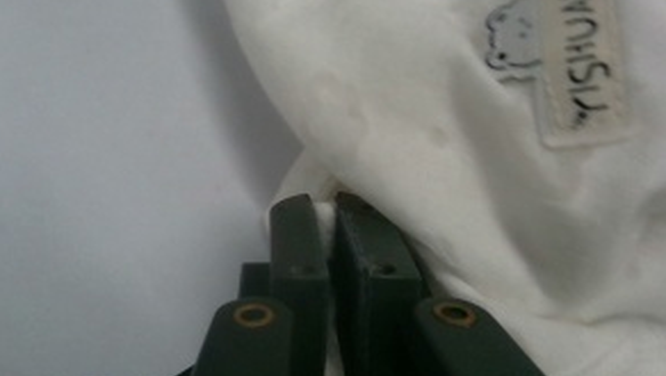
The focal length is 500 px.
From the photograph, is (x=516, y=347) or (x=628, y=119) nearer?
(x=516, y=347)

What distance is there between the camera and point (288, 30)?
10.8cm

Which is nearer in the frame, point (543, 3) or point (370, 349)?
point (370, 349)

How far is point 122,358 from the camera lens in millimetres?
102

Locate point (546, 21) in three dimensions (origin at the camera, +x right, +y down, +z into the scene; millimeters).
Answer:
(46, -37, 116)

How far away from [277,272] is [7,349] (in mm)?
67

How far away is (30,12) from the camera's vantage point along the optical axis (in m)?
0.126

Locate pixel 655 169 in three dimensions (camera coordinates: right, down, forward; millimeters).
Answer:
(63, -3, 105)

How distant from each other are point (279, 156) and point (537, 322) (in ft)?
0.208

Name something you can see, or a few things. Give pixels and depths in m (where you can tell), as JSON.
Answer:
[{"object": "sewn label", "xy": [575, 37]}, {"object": "garment", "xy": [434, 94], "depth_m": 0.112}]

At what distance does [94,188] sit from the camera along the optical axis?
113 millimetres

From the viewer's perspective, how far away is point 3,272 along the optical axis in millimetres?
102

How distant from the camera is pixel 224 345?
2.49 inches

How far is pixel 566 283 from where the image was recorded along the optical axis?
0.335ft

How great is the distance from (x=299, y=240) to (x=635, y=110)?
75 mm

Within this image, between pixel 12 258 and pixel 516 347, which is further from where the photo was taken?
pixel 12 258

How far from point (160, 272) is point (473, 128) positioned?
7.6cm

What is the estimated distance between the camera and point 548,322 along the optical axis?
10.0 cm
